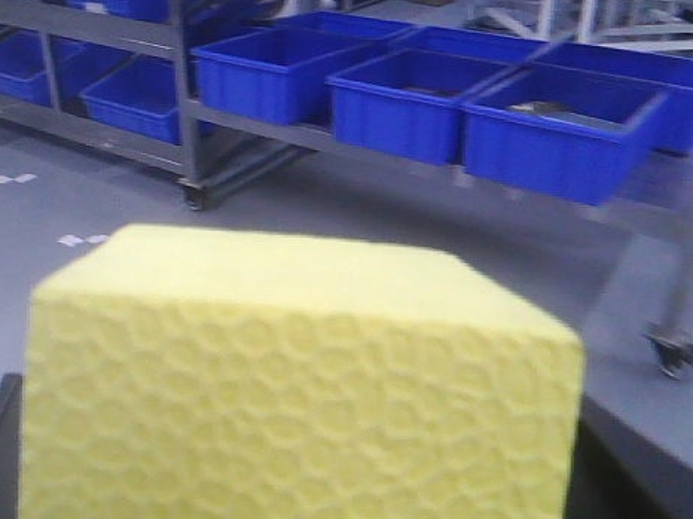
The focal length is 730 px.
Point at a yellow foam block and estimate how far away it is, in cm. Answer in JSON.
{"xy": [271, 417], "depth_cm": 7.8}
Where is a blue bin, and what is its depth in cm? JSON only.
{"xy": [536, 152], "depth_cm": 157.8}
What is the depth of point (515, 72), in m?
1.916
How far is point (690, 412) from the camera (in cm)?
151.9
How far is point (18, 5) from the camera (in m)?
2.510
